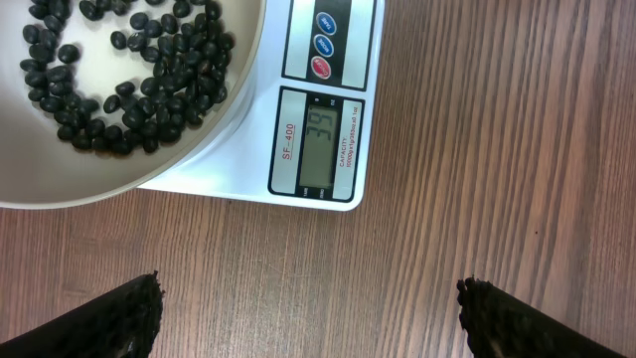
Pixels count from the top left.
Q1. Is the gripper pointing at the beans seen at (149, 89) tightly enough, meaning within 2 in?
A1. No

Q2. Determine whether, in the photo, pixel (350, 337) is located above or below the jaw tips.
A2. Below

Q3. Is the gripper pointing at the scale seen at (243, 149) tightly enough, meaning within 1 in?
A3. No

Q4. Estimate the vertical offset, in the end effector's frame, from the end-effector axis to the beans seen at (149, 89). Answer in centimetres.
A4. up: 3.9

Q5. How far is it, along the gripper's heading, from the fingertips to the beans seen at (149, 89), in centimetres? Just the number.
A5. 10.7

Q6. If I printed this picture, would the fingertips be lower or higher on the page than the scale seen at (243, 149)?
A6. Lower

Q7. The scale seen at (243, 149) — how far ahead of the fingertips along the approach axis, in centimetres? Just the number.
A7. 11.5

